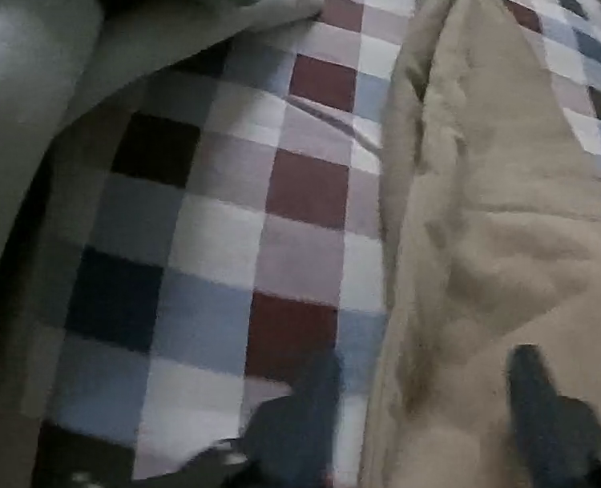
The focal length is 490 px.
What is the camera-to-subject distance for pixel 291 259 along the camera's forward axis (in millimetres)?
141

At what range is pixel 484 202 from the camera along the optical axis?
0.529ft

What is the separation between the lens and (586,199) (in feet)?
0.56

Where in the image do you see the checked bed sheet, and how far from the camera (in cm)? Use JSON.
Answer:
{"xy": [237, 175], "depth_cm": 15.0}

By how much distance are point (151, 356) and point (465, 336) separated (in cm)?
8.7

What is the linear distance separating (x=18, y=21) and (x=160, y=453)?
0.318ft

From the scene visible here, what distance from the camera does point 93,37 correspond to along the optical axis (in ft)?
0.31

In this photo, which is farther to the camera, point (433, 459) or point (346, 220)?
point (346, 220)

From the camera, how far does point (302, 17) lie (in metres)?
0.19

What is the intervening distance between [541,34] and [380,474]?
0.24 metres

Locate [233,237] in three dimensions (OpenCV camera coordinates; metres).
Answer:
(-0.019, -0.002, 0.141)

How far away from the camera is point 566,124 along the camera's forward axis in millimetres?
195

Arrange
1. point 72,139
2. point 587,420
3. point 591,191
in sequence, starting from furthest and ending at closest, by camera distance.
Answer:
point 591,191, point 72,139, point 587,420

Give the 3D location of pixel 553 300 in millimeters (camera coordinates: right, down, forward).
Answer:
(80, 19, 142)

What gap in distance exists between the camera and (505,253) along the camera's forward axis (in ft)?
0.49

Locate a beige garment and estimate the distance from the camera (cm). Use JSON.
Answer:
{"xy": [550, 256], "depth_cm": 14.9}

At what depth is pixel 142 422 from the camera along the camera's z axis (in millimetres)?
111

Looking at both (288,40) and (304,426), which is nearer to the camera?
(304,426)

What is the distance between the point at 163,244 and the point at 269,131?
5.3 cm
